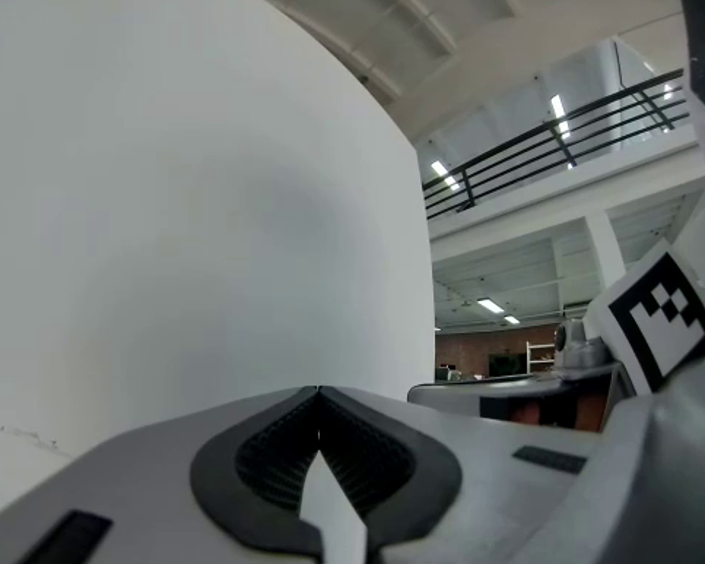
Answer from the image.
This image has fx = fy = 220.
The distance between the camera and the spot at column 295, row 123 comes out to 40.3 cm.
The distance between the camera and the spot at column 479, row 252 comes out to 232.6 cm.
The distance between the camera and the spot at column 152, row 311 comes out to 19.2 cm.
